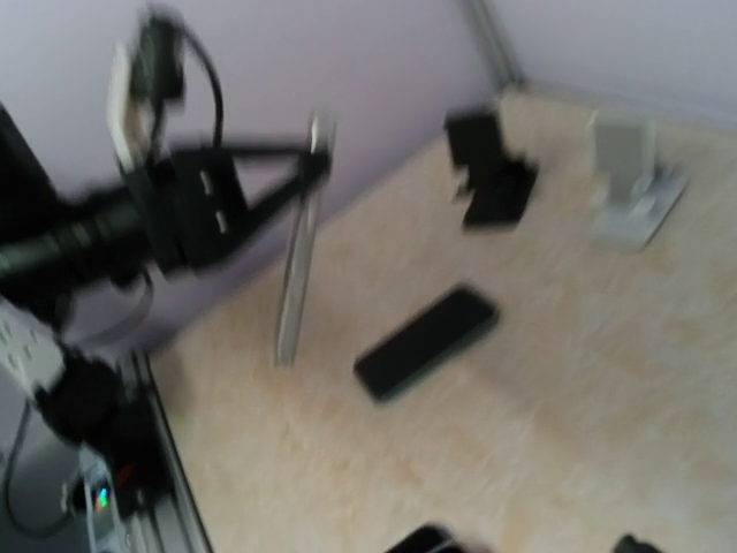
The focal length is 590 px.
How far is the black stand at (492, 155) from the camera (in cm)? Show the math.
Physical size ≈ 13.0 cm
Opposite edges: (484, 111), (505, 225)
Size in pixels = sqrt((505 - 484)^2 + (225 - 111)^2) = 116 px
Depth = focal length * physical size / size in pixels = 590 * 13.0 / 116 = 66.1 cm
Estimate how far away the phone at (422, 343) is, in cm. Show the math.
Physical size ≈ 14.4 cm
Opposite edges: (364, 385), (485, 299)
Size in pixels = sqrt((485 - 364)^2 + (385 - 299)^2) = 148 px
Depth = focal length * physical size / size in pixels = 590 * 14.4 / 148 = 57.4 cm
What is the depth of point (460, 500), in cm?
42.9
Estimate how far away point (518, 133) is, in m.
0.80
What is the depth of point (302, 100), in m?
0.82
